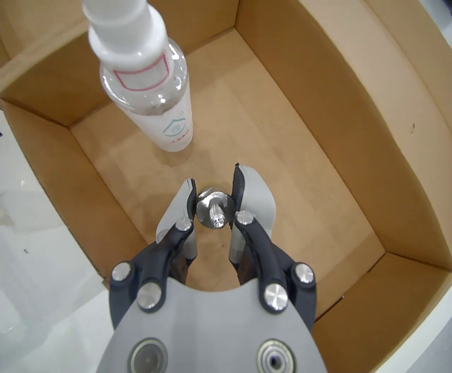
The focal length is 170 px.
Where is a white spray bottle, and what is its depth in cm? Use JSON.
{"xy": [143, 66], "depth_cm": 5.8}
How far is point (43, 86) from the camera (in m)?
0.11
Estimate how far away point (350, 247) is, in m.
0.17
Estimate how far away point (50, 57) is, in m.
0.10
